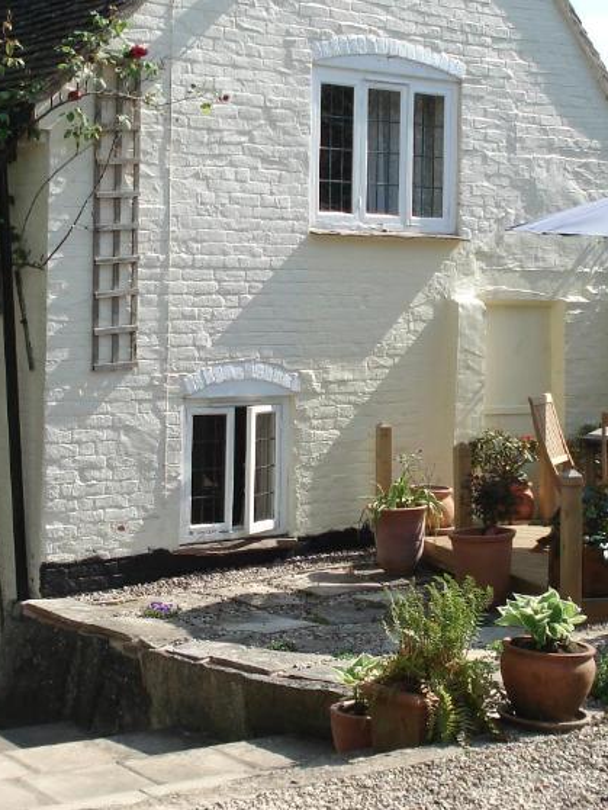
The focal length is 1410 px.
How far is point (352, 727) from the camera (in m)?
7.547
